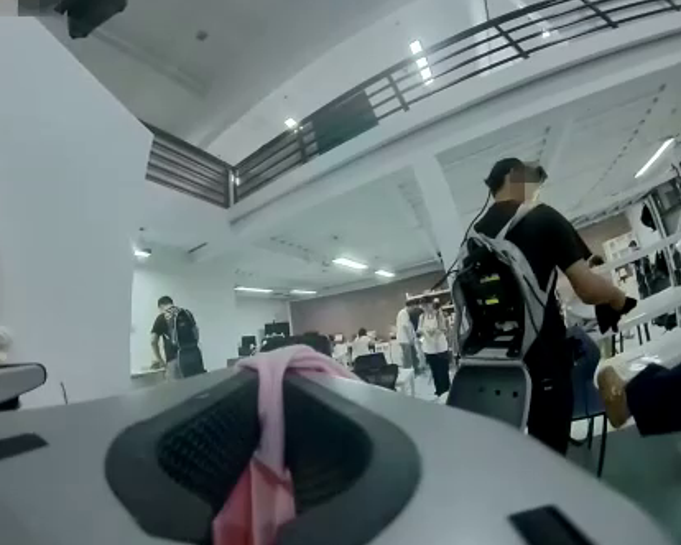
Which object, point <458, 150> or point <397, 300>, has more distance to the camera? Tell me briefly. Answer: Point <397, 300>, by depth.
Is point <219, 226> nearer to the point the photo was taken from than point <201, 312>? Answer: Yep
Distance of point <155, 121> from the lens? Tell me briefly. Answer: Point <155, 121> sits about 3.79 meters away.
point <239, 186> further than 5 meters from cam Answer: Nope
Tell me the distance between point <239, 186> and point <201, 312>. Tell me briefly. Answer: My estimate is 2.21 meters.
Please report the distance between the lens and point <181, 282>. Tell me briefly. Answer: The camera is 3.48 meters from point <181, 282>.
How far is point <181, 282> away from point <219, 226>? Tell me briefly. Answer: ~1.39 meters
how far is point <397, 300> from point <155, 121> in real life
Tell me briefly. Answer: 7.81 meters
